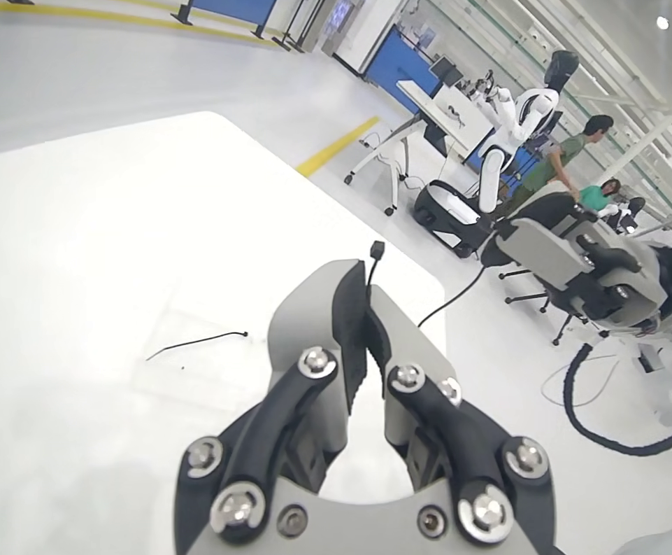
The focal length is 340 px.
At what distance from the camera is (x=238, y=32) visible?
139.64 inches

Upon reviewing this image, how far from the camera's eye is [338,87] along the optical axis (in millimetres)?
4435

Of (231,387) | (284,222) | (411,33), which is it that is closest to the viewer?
(231,387)

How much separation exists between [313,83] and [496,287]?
309.5 cm

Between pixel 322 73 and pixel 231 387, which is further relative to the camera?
pixel 322 73

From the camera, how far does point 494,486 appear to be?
5.8 cm

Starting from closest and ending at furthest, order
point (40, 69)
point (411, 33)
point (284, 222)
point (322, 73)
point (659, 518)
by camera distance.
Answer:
point (284, 222) → point (40, 69) → point (659, 518) → point (322, 73) → point (411, 33)

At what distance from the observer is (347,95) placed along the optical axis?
4500 millimetres

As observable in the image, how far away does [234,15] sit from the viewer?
3.311 metres

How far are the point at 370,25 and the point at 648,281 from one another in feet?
19.352

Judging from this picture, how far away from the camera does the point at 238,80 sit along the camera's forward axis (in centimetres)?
274.5

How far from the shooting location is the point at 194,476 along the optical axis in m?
0.067

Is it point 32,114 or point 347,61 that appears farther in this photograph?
point 347,61

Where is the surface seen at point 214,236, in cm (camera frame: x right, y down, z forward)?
(-15.5, -5.2, 43.8)

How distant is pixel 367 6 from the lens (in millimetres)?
4662

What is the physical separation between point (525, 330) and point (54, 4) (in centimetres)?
375.4

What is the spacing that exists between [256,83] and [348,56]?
288.1 centimetres

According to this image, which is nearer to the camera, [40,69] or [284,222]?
[284,222]

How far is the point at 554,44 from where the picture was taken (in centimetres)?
467.6

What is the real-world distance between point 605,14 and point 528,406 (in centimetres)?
556.5

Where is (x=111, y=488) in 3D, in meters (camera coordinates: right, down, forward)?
(-0.152, 0.142, 0.223)

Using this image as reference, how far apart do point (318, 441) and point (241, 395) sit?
25.4cm

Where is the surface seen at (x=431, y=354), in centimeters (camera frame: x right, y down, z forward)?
(2.8, 2.3, 9.5)
